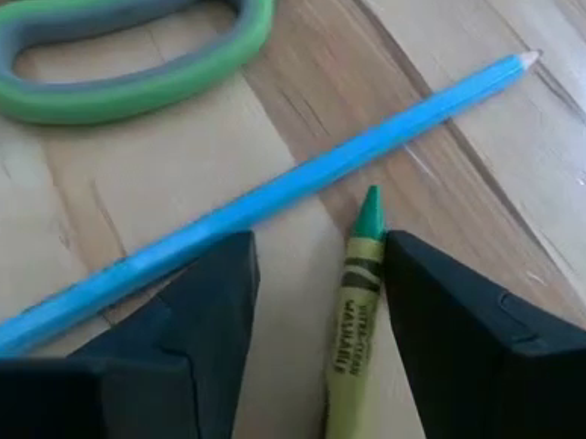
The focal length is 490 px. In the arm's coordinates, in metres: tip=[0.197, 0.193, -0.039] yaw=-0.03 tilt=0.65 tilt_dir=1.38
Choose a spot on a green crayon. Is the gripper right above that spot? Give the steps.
Green crayon: at (352, 303)
Where the gripper would land: (315, 252)
Offset right in the picture ≈ 0.003 m
Offset up in the picture ≈ -0.011 m
Picture right, in the arm's axes = (cos(yaw), sin(yaw)) = (cos(-0.03), sin(-0.03)) = (1.000, -0.030)
Picture up, in the arm's axes = (-sin(yaw), cos(yaw)) = (0.030, 1.000)
Move = offset right * picture right + offset up * picture up = 0.003 * (1.000, -0.030) + (-0.011) * (0.030, 1.000) = (0.003, -0.011) m
Goal = tip + move = (0.197, 0.193) + (0.003, -0.011) = (0.200, 0.182) m
Length of the move = sqrt(0.003^2 + (-0.011)^2) = 0.011 m
Lined up (within 0.02 m)? 0.011 < 0.02, so yes
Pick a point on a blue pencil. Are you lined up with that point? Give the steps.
Blue pencil: at (274, 189)
Where the gripper would land: (315, 252)
Offset right in the picture ≈ -0.011 m
Offset up in the picture ≈ 0.010 m
Picture right, in the arm's axes = (cos(yaw), sin(yaw)) = (cos(-0.03), sin(-0.03)) = (1.000, -0.030)
Picture up, in the arm's axes = (-sin(yaw), cos(yaw)) = (0.030, 1.000)
Move = offset right * picture right + offset up * picture up = -0.011 * (1.000, -0.030) + 0.010 * (0.030, 1.000) = (-0.011, 0.010) m
Goal = tip + move = (0.197, 0.193) + (-0.011, 0.010) = (0.186, 0.203) m
Length of the move = sqrt((-0.011)^2 + 0.010^2) = 0.015 m
Lined up (within 0.02 m)? 0.015 < 0.02, so yes
